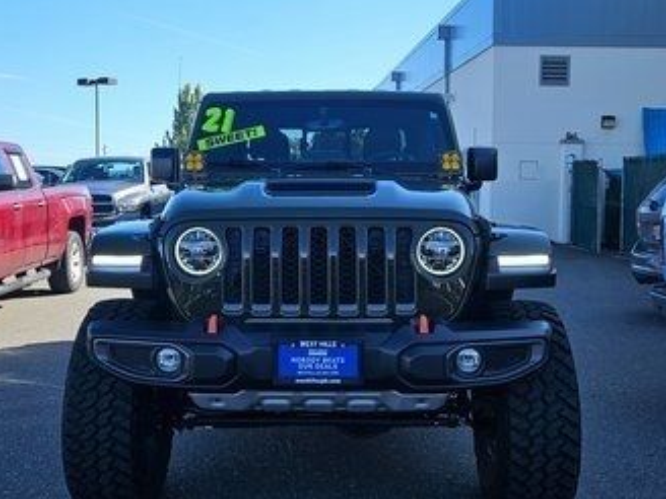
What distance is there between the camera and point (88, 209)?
37.4 ft

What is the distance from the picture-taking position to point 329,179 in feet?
14.1

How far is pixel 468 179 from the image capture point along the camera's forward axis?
16.0 ft

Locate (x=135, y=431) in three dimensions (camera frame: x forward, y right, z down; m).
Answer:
(3.58, -0.82, 0.75)

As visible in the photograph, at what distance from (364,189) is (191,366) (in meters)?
1.15

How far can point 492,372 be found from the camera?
3291mm

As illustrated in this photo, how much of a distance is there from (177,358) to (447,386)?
1023 mm

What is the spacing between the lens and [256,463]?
4483mm

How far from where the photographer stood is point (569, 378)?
11.8 ft

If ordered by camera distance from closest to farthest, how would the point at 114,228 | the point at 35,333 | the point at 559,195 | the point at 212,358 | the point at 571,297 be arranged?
the point at 212,358, the point at 114,228, the point at 35,333, the point at 571,297, the point at 559,195

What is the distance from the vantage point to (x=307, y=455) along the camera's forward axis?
4.61 m

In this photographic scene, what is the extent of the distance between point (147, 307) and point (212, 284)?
14.7 inches

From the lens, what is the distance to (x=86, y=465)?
3556mm

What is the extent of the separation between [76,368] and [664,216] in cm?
443

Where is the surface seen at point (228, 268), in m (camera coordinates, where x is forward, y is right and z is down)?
(3.42, -0.42, 0.08)

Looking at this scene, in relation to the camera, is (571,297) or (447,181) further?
(571,297)

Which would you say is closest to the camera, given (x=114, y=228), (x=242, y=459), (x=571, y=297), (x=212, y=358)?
(x=212, y=358)

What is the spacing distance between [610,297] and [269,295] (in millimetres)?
8277

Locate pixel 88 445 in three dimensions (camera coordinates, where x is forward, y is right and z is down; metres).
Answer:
(3.56, -1.01, 0.81)

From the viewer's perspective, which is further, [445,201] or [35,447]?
[35,447]

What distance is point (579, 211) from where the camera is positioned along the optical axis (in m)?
18.1

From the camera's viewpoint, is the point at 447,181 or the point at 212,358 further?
the point at 447,181

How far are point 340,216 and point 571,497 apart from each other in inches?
59.7
